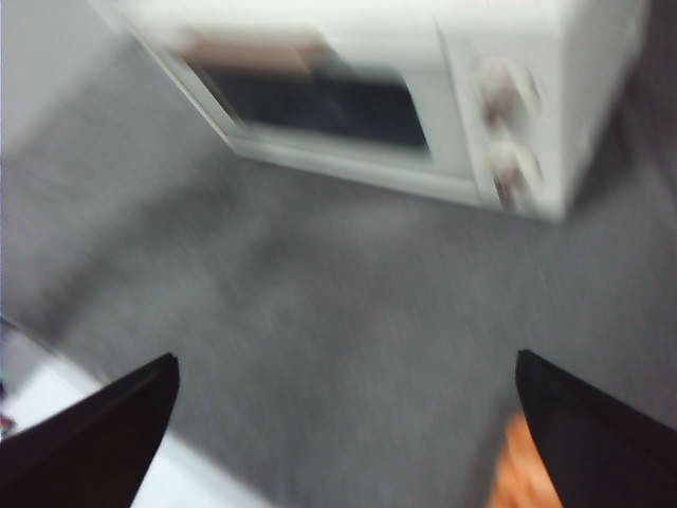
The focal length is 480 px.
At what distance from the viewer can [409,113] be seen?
1.105 ft

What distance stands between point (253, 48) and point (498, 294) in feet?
0.83

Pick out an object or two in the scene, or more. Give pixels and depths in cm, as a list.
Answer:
- bread [524,476]: 29.5 cm

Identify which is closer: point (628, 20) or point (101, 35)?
point (628, 20)

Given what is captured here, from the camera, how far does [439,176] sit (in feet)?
1.29

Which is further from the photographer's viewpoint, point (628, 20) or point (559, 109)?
point (628, 20)

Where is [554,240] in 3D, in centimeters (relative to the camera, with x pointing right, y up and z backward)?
(16.3, 0.9, -37.5)

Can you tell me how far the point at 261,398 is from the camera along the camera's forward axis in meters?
0.40

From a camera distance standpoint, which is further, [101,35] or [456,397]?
[101,35]

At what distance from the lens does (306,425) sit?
0.37m

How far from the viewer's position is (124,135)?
679 millimetres

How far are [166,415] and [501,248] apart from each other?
323 mm

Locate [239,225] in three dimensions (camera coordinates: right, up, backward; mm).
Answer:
(-115, 28, -509)

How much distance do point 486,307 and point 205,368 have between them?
0.830 feet

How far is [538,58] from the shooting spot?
9.57 inches

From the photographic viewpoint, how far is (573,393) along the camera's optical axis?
0.10 m

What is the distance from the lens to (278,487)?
35.9 centimetres

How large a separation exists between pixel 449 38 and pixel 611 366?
0.768ft
